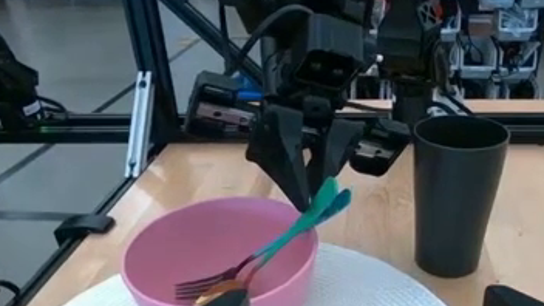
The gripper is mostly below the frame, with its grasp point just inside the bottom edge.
In camera coordinates, the pink bowl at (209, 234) has a depth of 43.6 centimetres.
Moving straight along its axis, the tool tip reaches the level of the fork at (192, 288) after 28.5 centimetres.
In the photo, the fork at (192, 288) is found to the left of the gripper.
